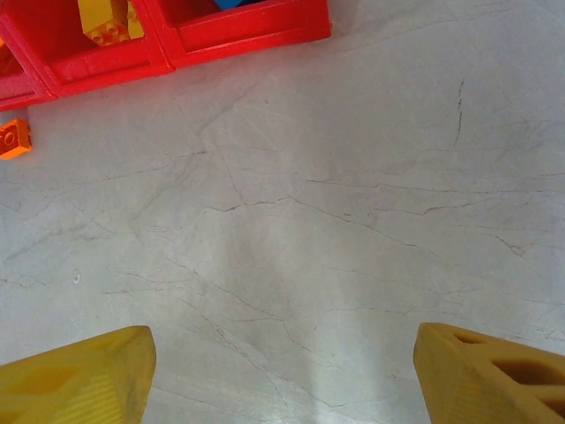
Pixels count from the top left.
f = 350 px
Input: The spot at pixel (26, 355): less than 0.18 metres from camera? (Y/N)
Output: N
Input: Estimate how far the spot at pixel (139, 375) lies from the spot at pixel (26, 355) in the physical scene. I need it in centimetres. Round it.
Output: approx. 31 centimetres
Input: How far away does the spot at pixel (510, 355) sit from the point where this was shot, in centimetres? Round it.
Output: approx. 7 centimetres
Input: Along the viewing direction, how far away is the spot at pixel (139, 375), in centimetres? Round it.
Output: approx. 8 centimetres
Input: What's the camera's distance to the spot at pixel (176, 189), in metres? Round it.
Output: approx. 0.28 metres
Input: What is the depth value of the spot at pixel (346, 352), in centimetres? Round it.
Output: approx. 22 centimetres
